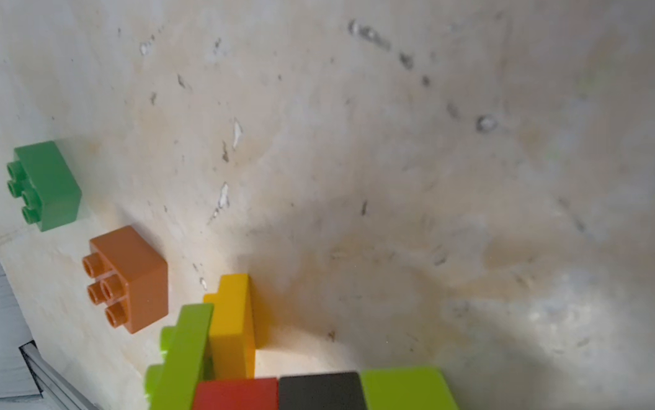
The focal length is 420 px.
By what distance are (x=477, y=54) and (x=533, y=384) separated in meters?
0.059

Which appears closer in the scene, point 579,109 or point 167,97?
point 579,109

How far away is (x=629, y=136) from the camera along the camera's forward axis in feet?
0.206

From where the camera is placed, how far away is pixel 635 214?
0.065 m

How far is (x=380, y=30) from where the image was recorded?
8.2 cm

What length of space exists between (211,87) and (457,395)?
0.097m

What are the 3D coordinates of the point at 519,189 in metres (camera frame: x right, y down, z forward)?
(0.032, -0.002, 0.074)

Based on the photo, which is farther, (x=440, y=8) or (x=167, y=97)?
(x=167, y=97)

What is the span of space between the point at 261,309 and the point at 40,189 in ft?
0.471

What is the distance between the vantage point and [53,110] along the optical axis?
7.82 inches

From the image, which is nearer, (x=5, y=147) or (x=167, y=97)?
(x=167, y=97)

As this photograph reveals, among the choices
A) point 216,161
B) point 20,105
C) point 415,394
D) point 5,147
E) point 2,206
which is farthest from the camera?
point 2,206

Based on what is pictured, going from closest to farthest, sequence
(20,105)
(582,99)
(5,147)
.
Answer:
(582,99) → (20,105) → (5,147)

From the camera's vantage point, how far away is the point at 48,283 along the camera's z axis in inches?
12.58

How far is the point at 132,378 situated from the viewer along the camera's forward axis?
0.253 m

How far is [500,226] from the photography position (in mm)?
78

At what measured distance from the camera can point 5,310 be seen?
50.3cm

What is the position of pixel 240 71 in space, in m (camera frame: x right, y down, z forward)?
(-0.023, -0.031, 0.109)

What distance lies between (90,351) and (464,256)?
31.8 cm

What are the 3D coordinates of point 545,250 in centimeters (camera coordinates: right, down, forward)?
(3.7, 0.8, 7.4)

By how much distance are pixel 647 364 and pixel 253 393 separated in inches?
2.75

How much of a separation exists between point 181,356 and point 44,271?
293 mm

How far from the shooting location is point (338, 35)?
0.088 metres
